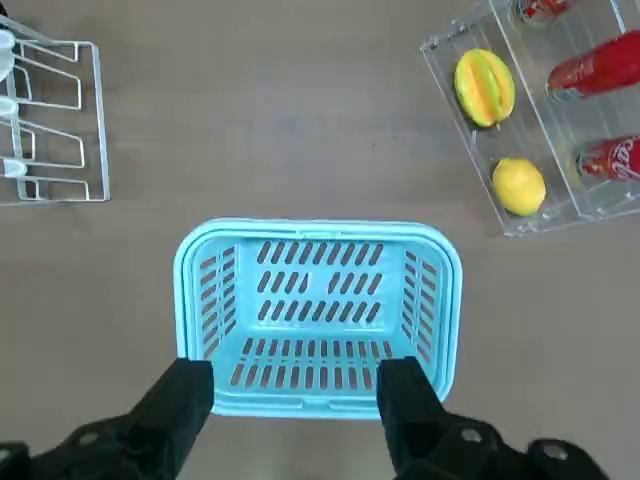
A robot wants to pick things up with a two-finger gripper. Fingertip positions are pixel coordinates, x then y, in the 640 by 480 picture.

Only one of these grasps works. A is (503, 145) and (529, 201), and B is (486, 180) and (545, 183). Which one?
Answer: B

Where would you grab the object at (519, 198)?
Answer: [[515, 218], [522, 155]]

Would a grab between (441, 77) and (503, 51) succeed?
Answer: Yes

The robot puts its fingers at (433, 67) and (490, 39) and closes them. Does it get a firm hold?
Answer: No

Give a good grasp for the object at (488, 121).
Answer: [[453, 102], [514, 73]]

